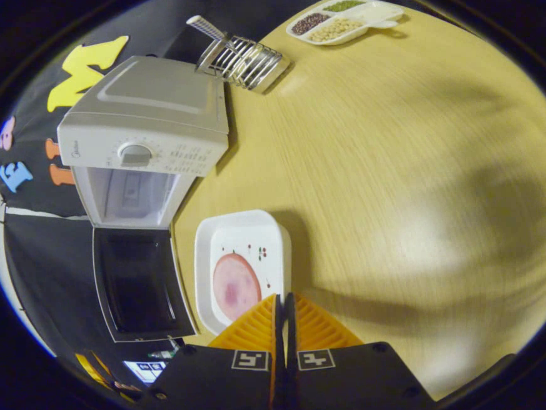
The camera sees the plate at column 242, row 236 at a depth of 0.198 metres.
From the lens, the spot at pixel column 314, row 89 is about 0.156 metres away.
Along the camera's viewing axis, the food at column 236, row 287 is 0.194 metres out.
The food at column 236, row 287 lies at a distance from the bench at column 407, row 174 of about 0.193 metres.
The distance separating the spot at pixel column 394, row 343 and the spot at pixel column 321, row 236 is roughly 0.107 metres.
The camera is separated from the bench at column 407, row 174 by 0.098 metres.
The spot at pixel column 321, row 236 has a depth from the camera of 0.143 metres.
